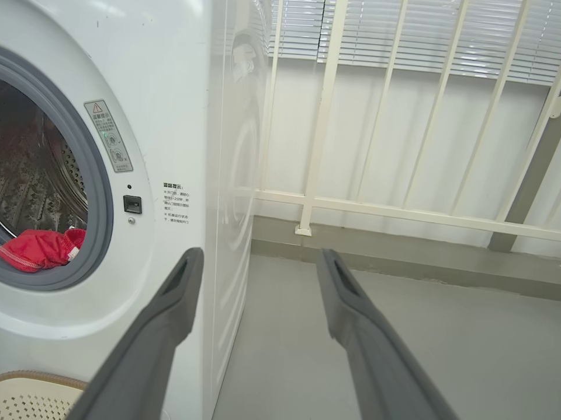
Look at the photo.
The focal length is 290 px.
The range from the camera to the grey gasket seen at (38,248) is 410 mm.
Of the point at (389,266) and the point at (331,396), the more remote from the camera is the point at (389,266).
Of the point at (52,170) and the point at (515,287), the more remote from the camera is the point at (515,287).
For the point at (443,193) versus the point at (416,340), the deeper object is the point at (443,193).
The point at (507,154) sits 1183 mm from the camera.
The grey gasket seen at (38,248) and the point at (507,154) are 1508 mm apart.
